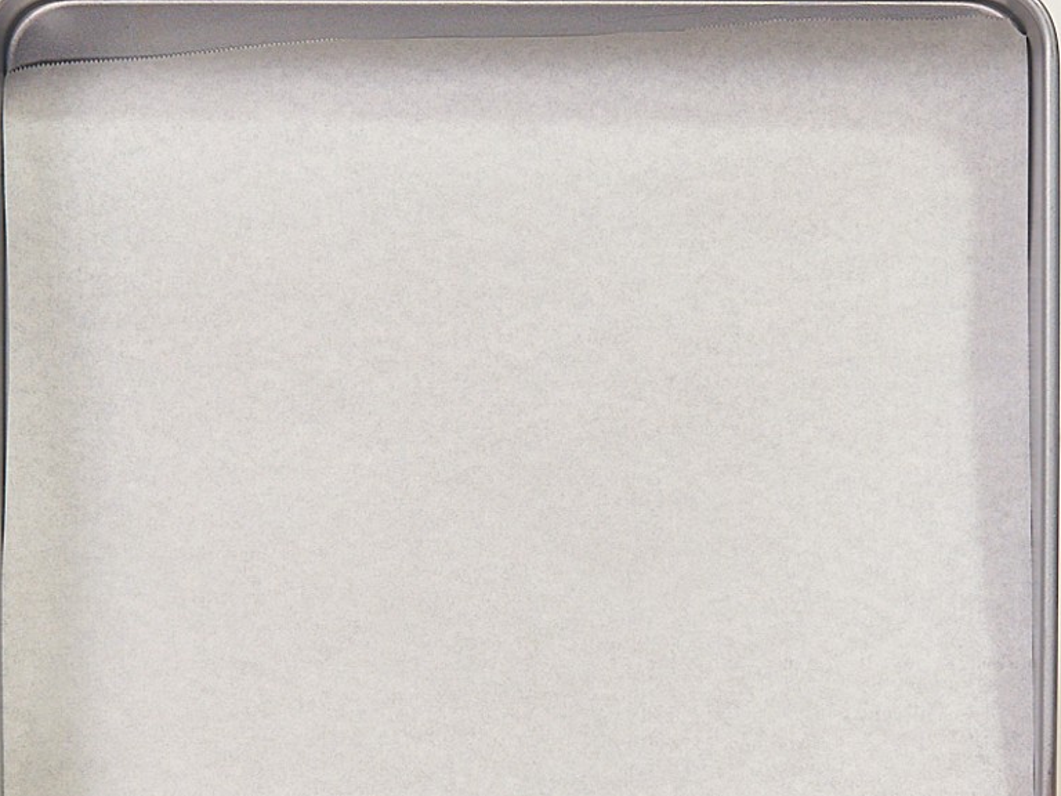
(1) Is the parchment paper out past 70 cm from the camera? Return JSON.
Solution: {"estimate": false}
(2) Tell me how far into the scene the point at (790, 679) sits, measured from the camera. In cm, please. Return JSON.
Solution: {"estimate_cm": 56.1}
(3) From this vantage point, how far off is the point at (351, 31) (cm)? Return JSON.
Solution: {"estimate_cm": 56.0}
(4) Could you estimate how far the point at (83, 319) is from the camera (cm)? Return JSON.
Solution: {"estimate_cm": 55.6}
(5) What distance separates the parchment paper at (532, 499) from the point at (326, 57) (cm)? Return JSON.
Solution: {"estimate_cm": 12.7}
